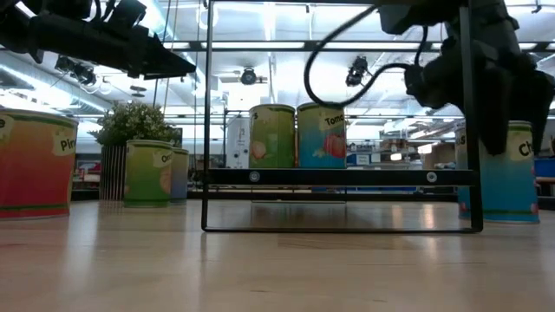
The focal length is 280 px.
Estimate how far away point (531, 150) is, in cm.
30.9
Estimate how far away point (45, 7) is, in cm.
39.1
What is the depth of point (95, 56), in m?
0.415
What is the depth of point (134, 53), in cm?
37.7
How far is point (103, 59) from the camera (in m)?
0.424
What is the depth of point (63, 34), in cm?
39.0
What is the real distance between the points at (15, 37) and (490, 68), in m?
0.578
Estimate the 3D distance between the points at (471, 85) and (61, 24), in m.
0.505
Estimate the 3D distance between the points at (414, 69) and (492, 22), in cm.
8.2
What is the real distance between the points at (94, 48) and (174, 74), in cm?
13.8
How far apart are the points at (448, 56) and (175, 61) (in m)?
0.367
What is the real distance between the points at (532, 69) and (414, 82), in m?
0.126
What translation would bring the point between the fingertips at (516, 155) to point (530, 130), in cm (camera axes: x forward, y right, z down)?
2.2, 3.4, -2.8
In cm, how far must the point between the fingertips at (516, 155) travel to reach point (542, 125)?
5.3
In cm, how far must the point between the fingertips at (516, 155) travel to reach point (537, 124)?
5.4
